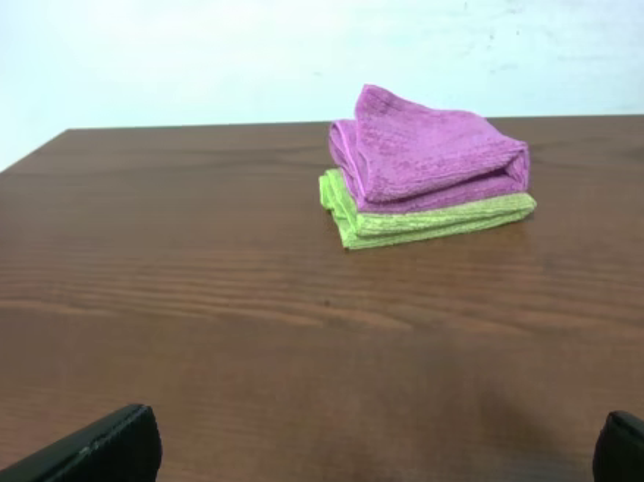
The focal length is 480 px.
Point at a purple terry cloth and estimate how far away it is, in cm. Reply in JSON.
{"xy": [426, 160], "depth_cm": 36.8}
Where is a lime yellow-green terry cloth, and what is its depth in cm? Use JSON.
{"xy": [371, 229], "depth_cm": 37.0}
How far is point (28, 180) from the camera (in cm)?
55.5
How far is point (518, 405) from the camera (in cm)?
26.4
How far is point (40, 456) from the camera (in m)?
0.069
